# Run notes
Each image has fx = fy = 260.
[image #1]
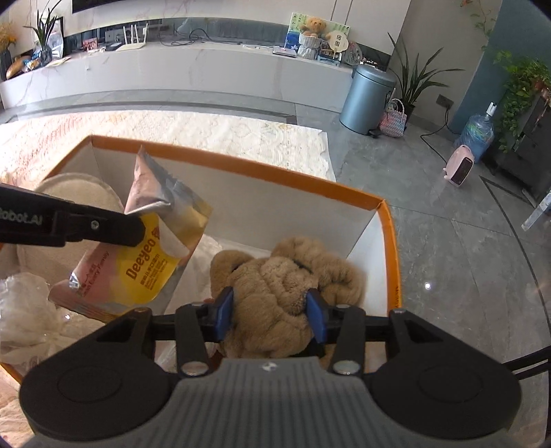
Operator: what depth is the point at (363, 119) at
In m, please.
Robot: 1.35 meters
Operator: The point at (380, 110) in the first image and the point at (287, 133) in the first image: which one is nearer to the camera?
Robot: the point at (287, 133) in the first image
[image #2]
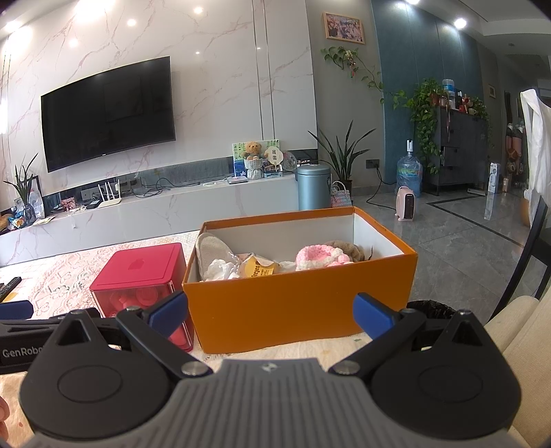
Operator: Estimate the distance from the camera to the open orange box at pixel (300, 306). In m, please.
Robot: 0.29 meters
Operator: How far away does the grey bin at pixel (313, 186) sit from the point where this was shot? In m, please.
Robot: 1.78 meters
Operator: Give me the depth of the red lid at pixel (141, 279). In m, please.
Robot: 0.28 meters
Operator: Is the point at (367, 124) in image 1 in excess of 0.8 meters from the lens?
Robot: yes
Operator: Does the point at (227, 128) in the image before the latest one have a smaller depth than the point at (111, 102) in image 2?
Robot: yes
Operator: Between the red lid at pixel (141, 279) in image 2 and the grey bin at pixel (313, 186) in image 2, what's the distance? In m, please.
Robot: 1.61 meters
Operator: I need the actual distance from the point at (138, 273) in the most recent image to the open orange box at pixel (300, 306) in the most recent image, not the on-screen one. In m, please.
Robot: 0.20 meters
